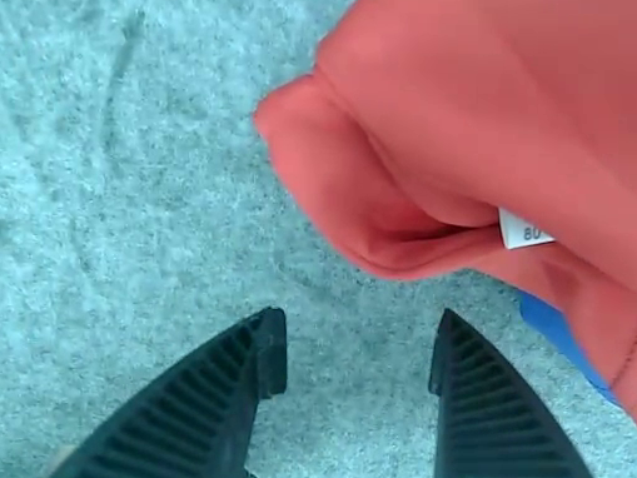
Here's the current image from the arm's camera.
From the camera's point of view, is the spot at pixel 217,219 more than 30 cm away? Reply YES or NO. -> NO
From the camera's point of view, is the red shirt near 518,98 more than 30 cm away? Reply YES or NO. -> NO
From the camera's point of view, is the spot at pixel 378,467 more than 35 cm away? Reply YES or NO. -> NO
